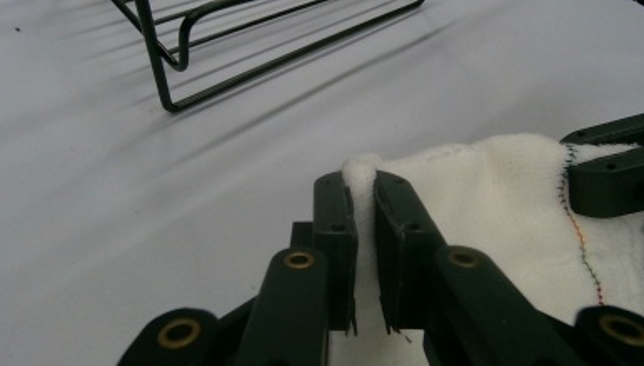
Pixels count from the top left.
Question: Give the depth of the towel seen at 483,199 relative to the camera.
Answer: roughly 12.0 centimeters

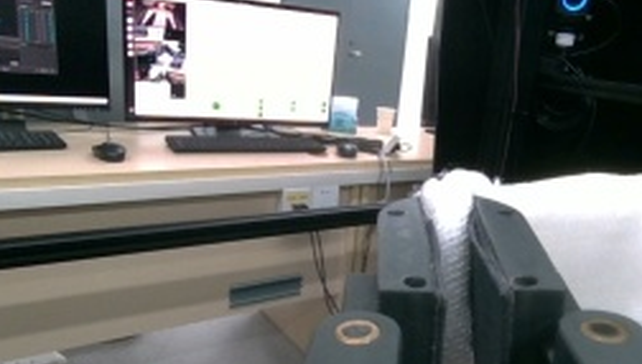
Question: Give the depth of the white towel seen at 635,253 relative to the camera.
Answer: roughly 13.2 centimeters

